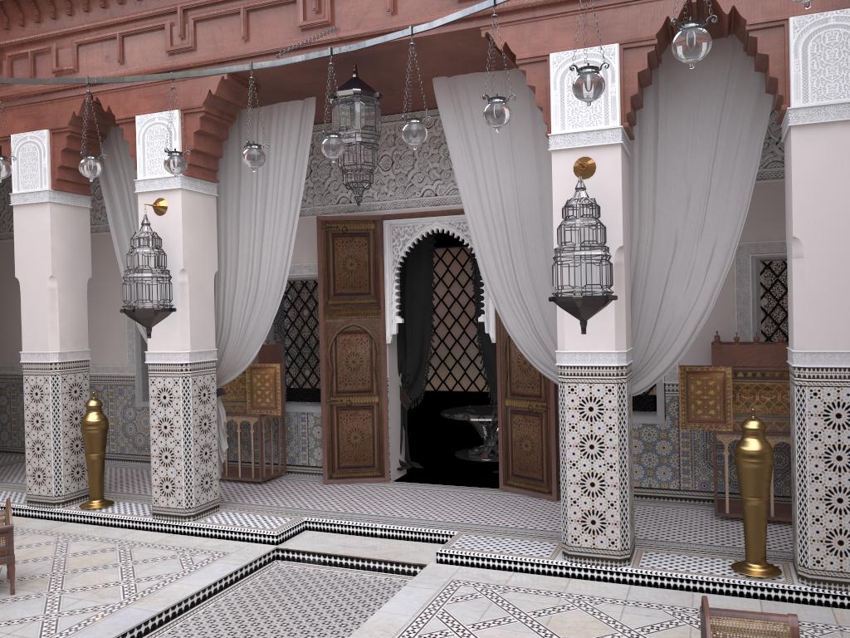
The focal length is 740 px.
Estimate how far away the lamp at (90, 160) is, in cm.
263.3
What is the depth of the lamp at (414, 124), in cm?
223.7
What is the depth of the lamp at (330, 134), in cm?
239.9
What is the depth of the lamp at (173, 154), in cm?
260.9
